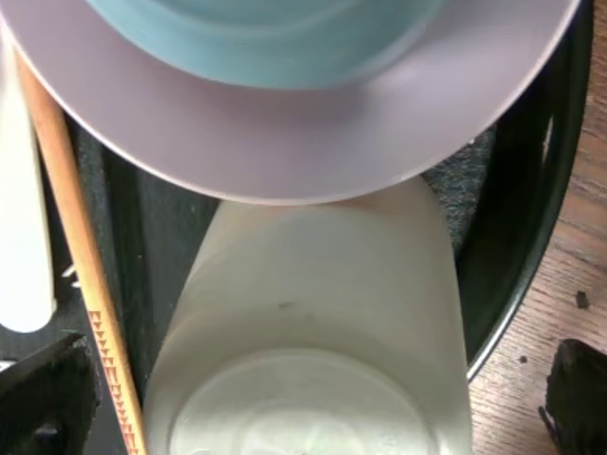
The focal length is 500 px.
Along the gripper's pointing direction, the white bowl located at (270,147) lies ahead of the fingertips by 3.9cm.
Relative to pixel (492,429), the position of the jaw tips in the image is higher.
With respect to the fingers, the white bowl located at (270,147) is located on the left.
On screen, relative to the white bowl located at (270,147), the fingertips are lower.
